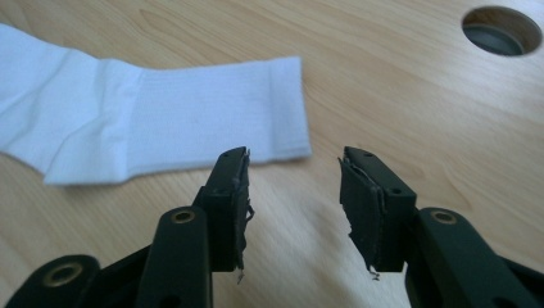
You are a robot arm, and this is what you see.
Which has the larger depth value, the spot at pixel (476, 211) or the spot at pixel (399, 196)?
the spot at pixel (476, 211)
Which one is less deep in the scene, the spot at pixel (40, 91) or the spot at pixel (362, 140)?
the spot at pixel (362, 140)
Check whether the distance from the camera to the spot at pixel (170, 27) is below 0.1 metres.
no
